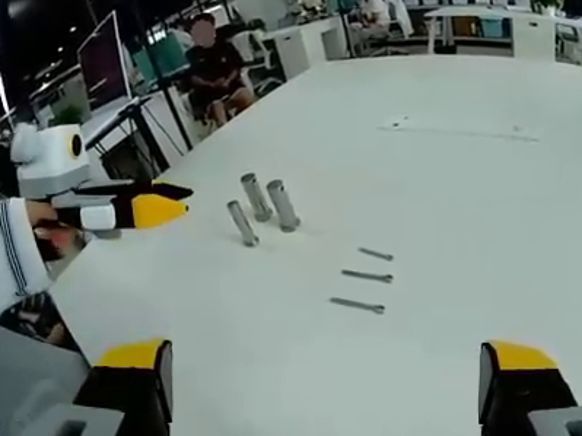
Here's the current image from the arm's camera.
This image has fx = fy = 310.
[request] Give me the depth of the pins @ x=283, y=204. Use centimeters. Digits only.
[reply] 36.4
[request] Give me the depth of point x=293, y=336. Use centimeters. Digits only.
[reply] 26.9
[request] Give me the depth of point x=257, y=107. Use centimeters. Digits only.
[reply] 85.6
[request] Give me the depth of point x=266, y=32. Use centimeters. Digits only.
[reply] 345.6
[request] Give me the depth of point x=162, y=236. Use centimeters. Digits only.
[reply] 46.7
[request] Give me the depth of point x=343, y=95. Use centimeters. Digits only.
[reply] 73.3
